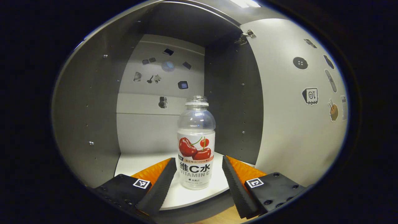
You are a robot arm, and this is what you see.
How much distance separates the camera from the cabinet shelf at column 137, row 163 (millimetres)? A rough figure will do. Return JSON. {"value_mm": 236}
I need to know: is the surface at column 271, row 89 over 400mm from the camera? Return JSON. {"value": false}
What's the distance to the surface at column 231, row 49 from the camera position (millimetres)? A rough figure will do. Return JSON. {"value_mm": 319}
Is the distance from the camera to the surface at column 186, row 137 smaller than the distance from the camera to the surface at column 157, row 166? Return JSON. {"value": false}
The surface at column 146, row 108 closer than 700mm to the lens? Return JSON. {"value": true}
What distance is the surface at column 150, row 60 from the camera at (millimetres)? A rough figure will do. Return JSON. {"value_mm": 329}
